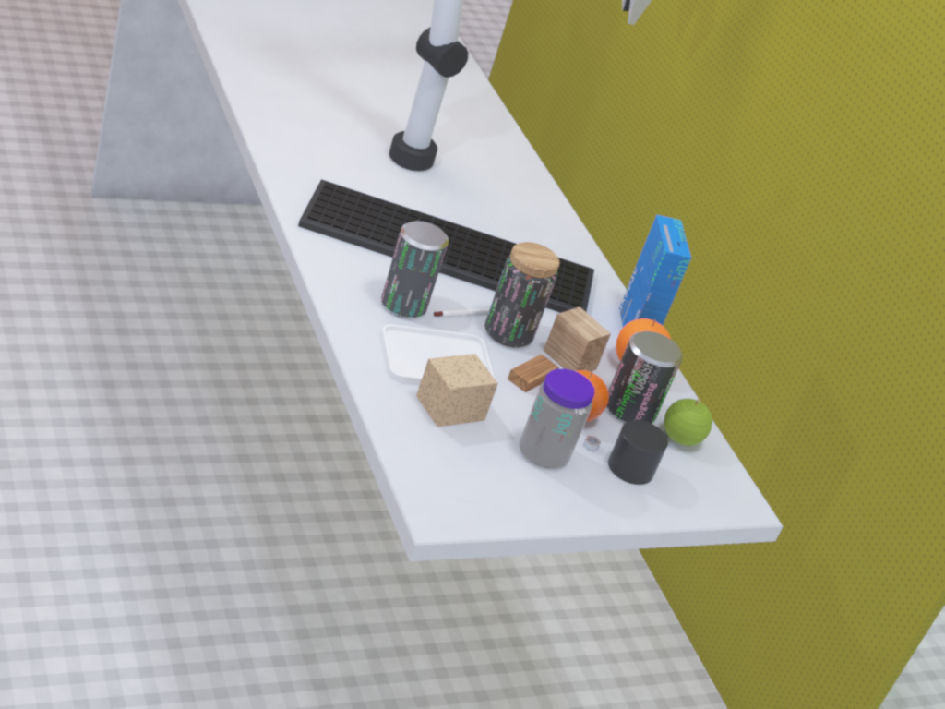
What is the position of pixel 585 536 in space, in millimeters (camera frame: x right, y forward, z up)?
(136, 1886, -220)

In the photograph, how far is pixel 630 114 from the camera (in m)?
3.009

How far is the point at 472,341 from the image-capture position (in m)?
2.139

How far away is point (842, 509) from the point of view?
7.956 ft

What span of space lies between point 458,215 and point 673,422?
0.540 m

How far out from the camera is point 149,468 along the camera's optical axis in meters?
2.787

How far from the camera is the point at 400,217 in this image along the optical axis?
2318 millimetres

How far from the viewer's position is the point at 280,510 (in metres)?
2.793

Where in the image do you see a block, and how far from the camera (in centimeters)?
[532,373], 209.3 centimeters

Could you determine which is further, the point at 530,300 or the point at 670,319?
the point at 670,319

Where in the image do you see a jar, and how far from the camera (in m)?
[556,418], 1.916 m

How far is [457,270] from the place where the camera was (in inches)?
88.60

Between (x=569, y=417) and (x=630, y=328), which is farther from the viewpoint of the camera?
(x=630, y=328)

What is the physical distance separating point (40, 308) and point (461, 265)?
3.786ft

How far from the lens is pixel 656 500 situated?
77.80 inches

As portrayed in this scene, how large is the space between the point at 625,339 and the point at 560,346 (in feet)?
0.299

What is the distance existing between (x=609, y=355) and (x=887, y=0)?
2.267 ft

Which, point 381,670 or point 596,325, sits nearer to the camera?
point 596,325

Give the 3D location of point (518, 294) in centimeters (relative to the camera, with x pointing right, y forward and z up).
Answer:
(6.1, 210.3, 8.0)
